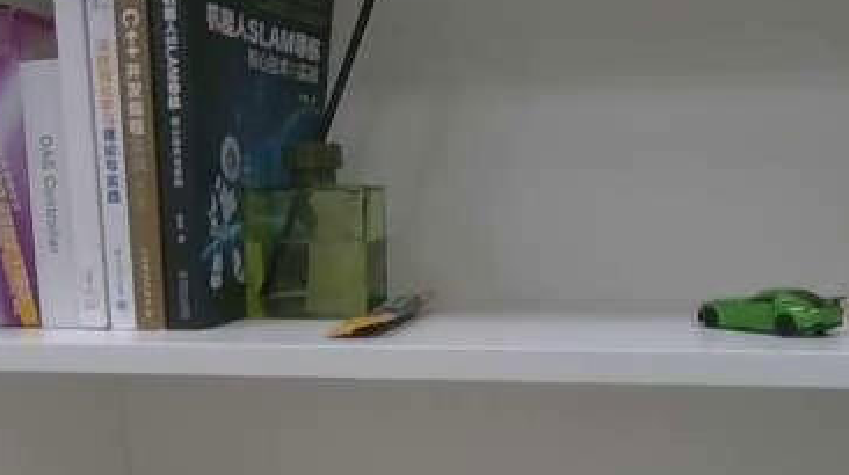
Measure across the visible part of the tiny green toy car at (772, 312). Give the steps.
Actual size ≈ 8.0 cm
Edge pixels: (697, 312), (845, 312)
Apparent size = 845 − 697 = 148 px
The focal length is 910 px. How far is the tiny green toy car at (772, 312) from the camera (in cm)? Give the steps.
Depth = focal length × actual size / apparent size = 910 × 8.0 / 148 = 49.2 cm
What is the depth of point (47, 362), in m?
0.537
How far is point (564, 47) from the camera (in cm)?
67.3
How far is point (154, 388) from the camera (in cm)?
79.1
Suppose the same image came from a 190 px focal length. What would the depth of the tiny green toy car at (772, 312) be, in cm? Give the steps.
Depth = focal length × actual size / apparent size = 190 × 8.0 / 148 = 10.3 cm
